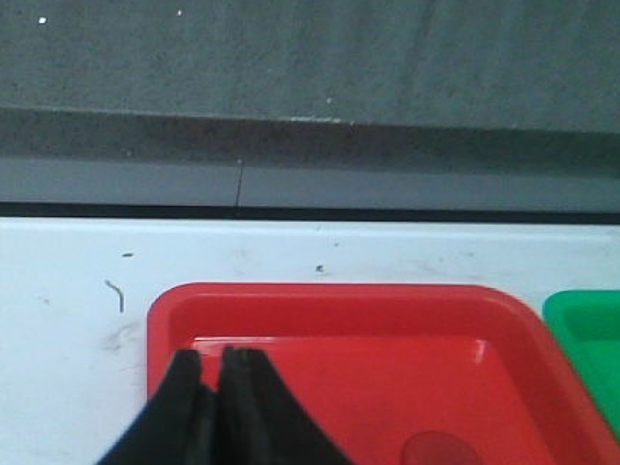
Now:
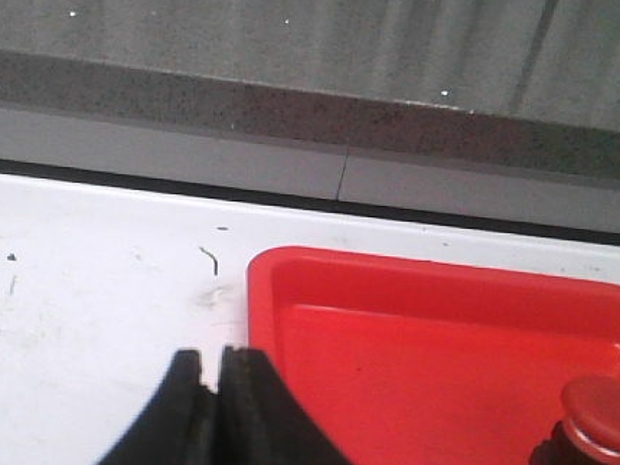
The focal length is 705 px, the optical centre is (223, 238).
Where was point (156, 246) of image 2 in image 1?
[63, 285]
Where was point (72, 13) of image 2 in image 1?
out of view
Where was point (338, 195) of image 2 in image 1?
[237, 201]
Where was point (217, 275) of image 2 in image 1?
[123, 312]
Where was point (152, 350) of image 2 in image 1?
[63, 409]
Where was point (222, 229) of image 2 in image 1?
[127, 256]
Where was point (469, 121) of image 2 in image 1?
[350, 132]
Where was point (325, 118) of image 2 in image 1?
[215, 140]
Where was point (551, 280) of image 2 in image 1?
[423, 288]
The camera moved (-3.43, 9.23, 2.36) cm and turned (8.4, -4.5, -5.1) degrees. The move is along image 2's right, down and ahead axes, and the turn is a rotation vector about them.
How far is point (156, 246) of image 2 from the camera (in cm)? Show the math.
In image 1: (63, 285)
Lens distortion: small
Without the rotation = (63, 285) rotated by (-8.4, 4.5, 5.1) degrees = (110, 377)
Shift in y = 377 - 246 = 131 px
Pixels from centre = 377 - 238 = 139 px
Depth = (focal length · move down - pixels from centre · move ahead) / shift = (705 · 9.23 - 139 · 2.36) / 131 = (6507.15 - 328.04) / 131 = 6179.11 / 131 = 47.2 cm
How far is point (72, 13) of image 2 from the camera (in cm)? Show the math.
In image 1: out of view, so can't triangulate
Depth ≈ 59.3 cm
